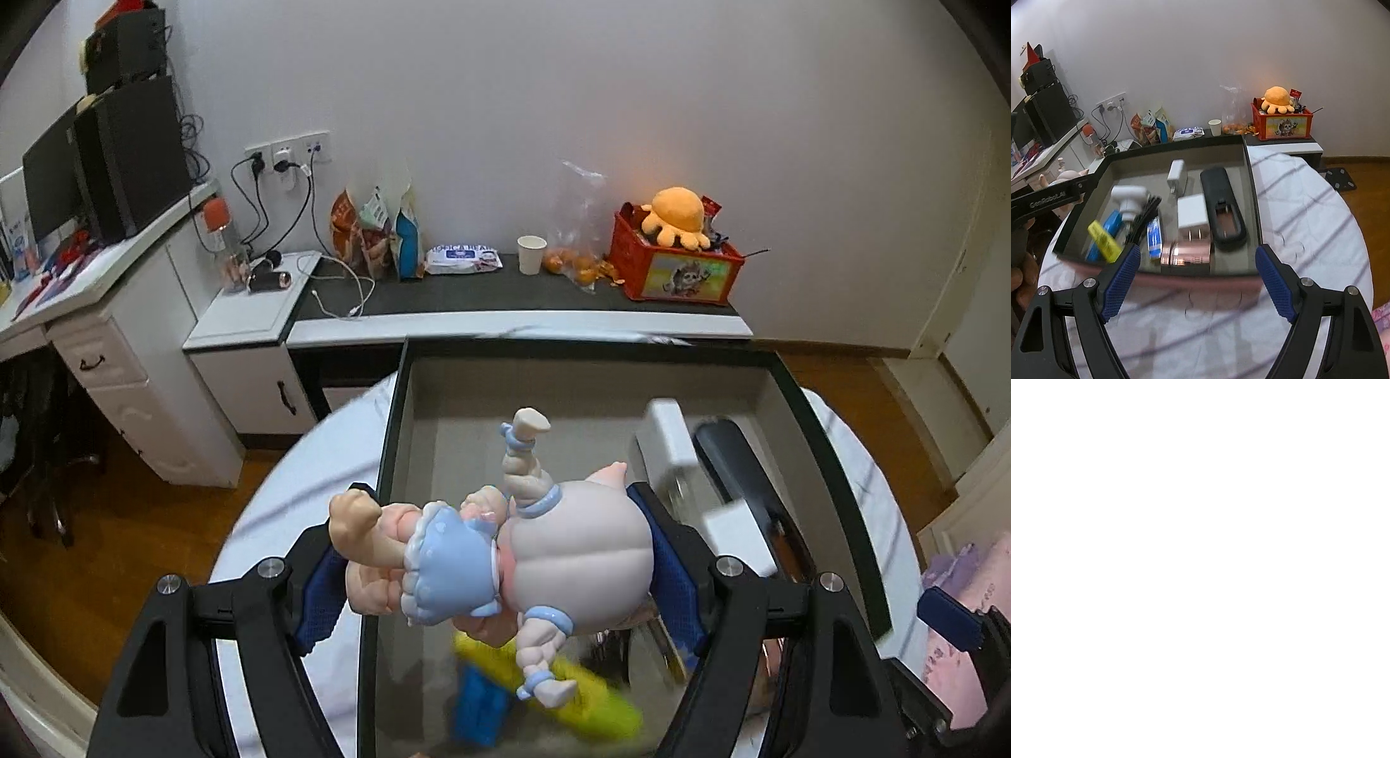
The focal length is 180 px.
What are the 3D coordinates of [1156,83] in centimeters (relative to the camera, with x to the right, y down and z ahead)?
(-26.7, -65.8, 95.0)

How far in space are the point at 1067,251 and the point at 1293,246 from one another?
327mm

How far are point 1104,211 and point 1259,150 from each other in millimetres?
331

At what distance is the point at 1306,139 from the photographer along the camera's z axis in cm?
90.5

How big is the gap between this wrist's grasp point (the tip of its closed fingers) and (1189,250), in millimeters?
49

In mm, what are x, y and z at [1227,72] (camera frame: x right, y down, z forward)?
(159, -691, 894)

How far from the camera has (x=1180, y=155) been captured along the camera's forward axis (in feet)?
1.088

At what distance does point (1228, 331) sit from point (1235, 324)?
1.1 cm

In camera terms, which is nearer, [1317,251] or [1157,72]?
[1317,251]

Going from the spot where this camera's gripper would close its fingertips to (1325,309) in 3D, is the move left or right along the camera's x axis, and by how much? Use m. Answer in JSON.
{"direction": "right", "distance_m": 0.060}

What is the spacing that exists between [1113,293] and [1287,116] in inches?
40.22

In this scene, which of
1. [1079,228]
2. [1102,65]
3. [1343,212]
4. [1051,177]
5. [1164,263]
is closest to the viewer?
[1164,263]

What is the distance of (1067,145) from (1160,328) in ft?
3.860

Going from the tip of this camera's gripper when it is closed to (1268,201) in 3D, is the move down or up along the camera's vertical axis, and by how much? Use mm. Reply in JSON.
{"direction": "up", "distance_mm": 27}

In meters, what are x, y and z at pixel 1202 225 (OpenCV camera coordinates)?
(0.003, 0.045, 0.222)

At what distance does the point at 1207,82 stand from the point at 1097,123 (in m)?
0.819

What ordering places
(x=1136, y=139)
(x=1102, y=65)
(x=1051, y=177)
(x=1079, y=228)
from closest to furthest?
1. (x=1079, y=228)
2. (x=1051, y=177)
3. (x=1102, y=65)
4. (x=1136, y=139)

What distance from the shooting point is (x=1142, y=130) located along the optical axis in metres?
1.058

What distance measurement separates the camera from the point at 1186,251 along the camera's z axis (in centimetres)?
17.2

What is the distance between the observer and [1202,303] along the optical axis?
17.1 cm

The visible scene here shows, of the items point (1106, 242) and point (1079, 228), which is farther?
point (1079, 228)

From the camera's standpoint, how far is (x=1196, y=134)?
108.2cm

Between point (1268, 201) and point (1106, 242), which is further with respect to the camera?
point (1268, 201)

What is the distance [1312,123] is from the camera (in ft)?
3.469

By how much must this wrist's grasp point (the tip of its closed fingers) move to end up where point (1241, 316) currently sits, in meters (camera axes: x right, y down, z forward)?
(0.045, 0.089, 0.025)

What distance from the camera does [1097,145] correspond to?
3.471ft

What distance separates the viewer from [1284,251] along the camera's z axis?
195 millimetres
